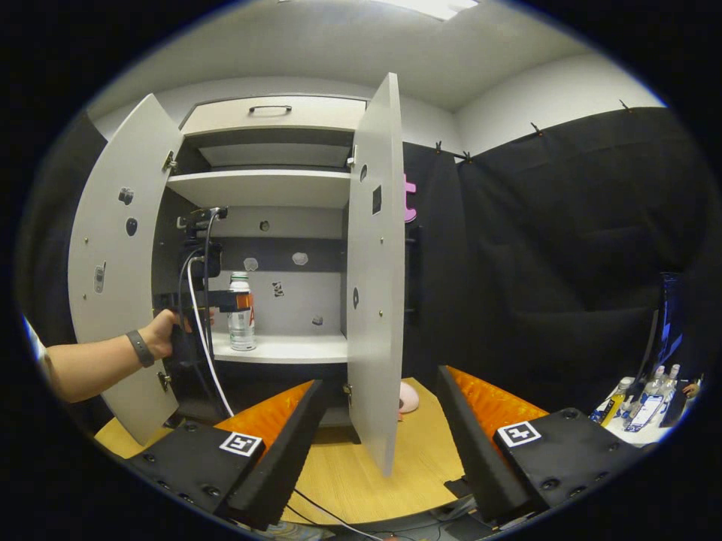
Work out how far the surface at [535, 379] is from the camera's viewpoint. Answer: 71.1 cm
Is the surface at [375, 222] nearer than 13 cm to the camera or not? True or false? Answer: false
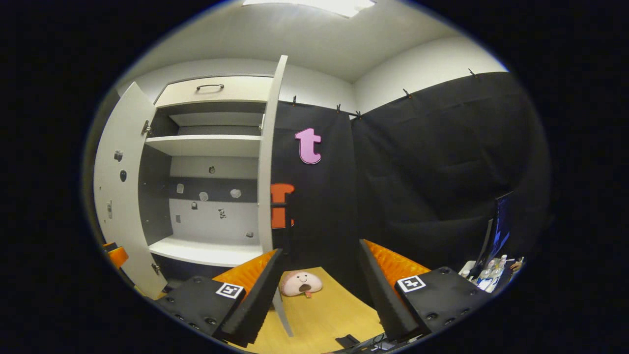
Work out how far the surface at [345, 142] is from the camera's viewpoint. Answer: 106.7 cm
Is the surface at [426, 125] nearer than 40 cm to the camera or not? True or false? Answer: false
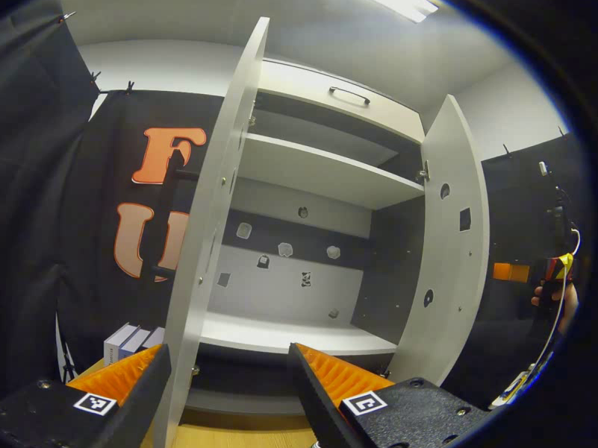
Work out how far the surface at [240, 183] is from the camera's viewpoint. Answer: 73.6 cm
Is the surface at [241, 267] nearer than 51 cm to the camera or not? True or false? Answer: false
